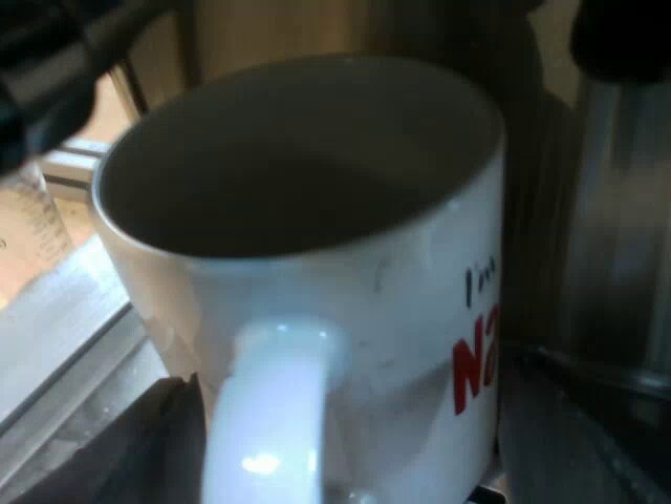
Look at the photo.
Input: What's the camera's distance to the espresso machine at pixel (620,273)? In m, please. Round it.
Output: It's 0.16 metres away.
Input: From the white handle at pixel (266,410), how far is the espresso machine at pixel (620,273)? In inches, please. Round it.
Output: It comes to 4 inches.
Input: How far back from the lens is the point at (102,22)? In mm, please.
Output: 86 millimetres from the camera.
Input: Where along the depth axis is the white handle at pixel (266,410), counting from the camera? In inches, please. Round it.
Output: 4 inches, roughly.
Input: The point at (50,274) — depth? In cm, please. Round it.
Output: 27 centimetres.
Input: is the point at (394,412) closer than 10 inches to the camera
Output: Yes
